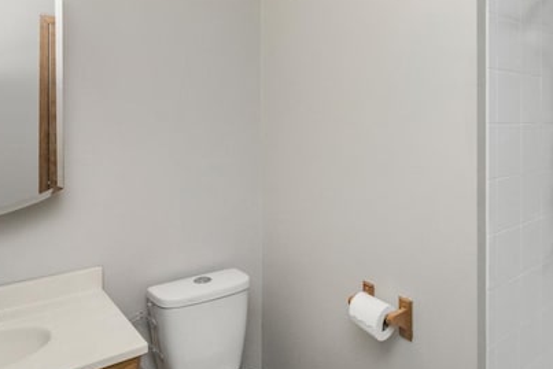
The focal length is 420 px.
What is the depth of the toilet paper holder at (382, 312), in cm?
129.8
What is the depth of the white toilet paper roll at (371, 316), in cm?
130.5
